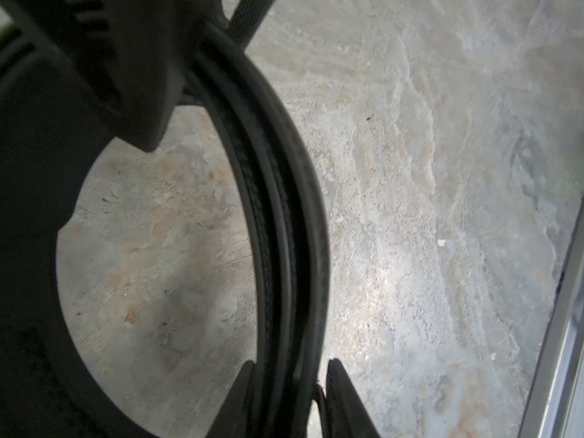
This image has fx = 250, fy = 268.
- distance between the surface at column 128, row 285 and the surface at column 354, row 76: 8.0 inches
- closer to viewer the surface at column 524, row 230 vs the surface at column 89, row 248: The surface at column 89, row 248
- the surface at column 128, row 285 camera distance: 5.5 inches
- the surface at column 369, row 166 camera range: 7.0 inches
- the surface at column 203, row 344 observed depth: 5.5 inches
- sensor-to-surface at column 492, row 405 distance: 6.2 inches
